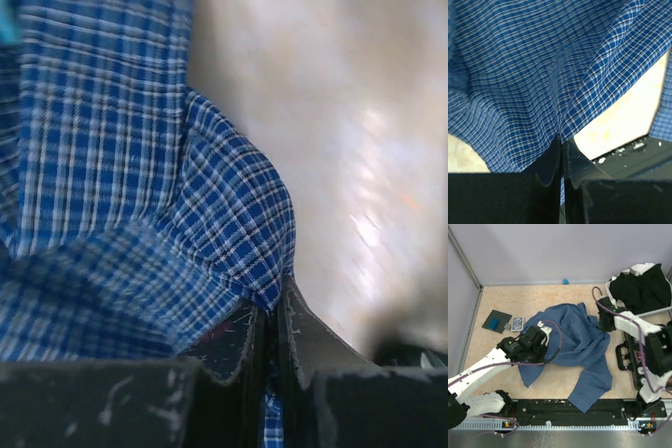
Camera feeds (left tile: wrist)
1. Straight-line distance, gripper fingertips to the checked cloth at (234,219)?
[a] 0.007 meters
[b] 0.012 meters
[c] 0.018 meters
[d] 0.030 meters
d
